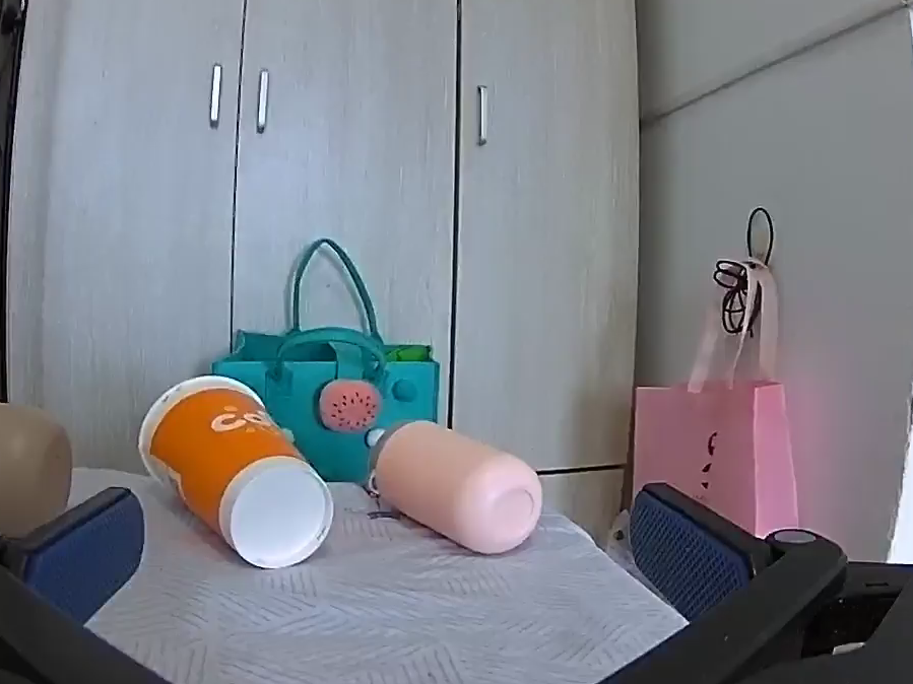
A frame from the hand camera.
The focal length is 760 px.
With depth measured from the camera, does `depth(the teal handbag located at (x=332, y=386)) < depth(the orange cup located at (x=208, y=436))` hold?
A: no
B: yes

A

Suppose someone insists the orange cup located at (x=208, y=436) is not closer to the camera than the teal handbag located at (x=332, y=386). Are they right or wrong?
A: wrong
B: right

A

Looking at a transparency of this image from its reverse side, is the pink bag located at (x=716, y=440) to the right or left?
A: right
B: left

B

